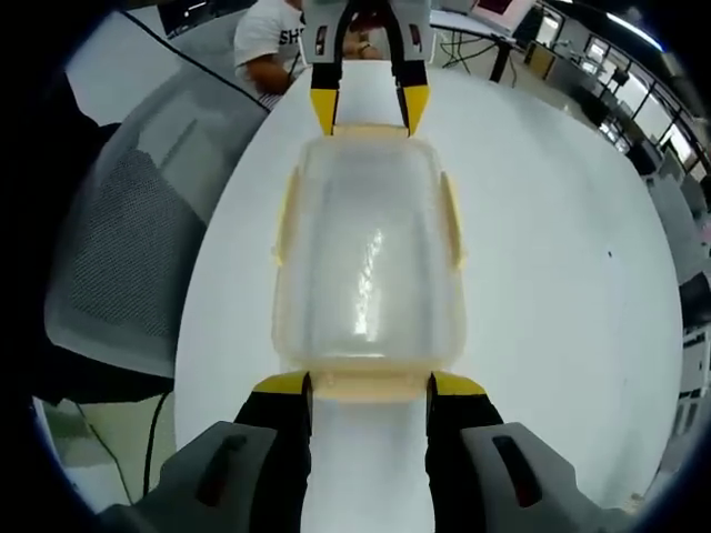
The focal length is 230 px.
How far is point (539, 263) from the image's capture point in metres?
0.218

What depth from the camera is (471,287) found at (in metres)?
0.211

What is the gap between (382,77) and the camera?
37.1 centimetres

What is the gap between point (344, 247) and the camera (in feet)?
0.633

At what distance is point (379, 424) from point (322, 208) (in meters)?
0.198

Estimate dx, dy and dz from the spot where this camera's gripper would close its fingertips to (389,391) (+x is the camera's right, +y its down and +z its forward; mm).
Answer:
(2, 7, -17)

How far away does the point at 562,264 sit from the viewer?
21.7 cm

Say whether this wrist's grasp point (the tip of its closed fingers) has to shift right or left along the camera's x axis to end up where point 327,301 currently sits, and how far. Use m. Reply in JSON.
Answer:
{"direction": "left", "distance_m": 0.039}

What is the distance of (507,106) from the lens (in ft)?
1.148

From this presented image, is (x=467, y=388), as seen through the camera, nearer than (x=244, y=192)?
Yes

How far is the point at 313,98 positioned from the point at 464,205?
0.193 m

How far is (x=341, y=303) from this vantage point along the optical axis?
0.175m

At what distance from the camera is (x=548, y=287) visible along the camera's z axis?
20.8 centimetres

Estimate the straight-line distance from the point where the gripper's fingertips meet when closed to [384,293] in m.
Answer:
0.064

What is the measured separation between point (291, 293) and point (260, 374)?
0.086 m

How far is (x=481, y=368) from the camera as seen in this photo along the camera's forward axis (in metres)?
0.183

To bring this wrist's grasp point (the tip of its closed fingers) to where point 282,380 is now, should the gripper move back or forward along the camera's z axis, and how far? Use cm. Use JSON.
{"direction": "back", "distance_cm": 3.4}

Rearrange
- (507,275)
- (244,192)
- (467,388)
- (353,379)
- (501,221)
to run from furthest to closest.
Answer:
1. (244,192)
2. (501,221)
3. (507,275)
4. (353,379)
5. (467,388)

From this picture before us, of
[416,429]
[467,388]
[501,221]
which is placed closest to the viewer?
[467,388]

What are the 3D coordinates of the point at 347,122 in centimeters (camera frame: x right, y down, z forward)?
(-2.5, -22.3, 30.2)

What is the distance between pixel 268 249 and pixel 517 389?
290mm

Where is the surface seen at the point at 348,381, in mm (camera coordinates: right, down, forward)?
(-8, 56, 110)

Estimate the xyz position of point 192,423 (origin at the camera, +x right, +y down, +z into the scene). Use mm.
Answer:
(-185, 165, 163)

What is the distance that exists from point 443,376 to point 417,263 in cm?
10.6

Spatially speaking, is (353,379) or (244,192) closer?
(353,379)

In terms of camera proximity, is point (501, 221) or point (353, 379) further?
point (501, 221)

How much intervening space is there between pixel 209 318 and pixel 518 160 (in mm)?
464
